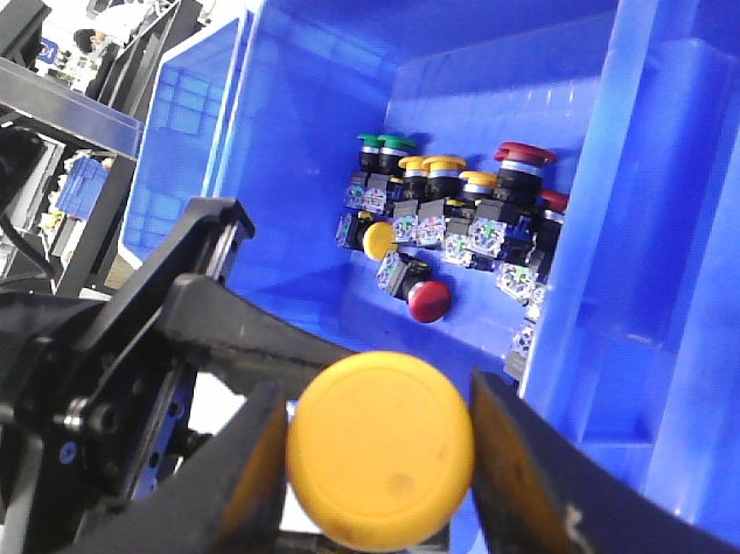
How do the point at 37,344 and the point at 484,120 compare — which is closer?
the point at 37,344

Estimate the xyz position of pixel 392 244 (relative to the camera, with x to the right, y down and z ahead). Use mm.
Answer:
(20, -29, 510)

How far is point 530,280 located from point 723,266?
210mm

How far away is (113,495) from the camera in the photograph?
0.146 metres

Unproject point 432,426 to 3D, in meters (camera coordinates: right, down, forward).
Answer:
(0.011, 0.027, 0.104)

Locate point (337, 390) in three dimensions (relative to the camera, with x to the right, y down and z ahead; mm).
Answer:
(-6, 21, 107)

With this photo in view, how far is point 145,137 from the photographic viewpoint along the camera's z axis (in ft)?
2.766

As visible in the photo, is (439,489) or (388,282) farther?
(388,282)

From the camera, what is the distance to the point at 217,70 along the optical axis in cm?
76.6

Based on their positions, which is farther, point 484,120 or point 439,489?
point 484,120

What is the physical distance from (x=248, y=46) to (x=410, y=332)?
0.291 meters

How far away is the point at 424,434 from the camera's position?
10.4cm

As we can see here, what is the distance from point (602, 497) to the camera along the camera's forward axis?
0.238 feet

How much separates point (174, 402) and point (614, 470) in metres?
0.156

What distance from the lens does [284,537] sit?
8.15 inches

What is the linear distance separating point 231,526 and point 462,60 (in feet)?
1.538

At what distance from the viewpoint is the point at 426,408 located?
10.5cm

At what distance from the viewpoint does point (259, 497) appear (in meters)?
0.089

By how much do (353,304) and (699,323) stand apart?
432mm

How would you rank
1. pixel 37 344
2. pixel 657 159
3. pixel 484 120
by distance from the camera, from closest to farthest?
pixel 37 344 < pixel 657 159 < pixel 484 120

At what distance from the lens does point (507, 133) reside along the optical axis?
42.0 centimetres

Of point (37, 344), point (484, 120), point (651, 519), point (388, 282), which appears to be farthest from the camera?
point (388, 282)
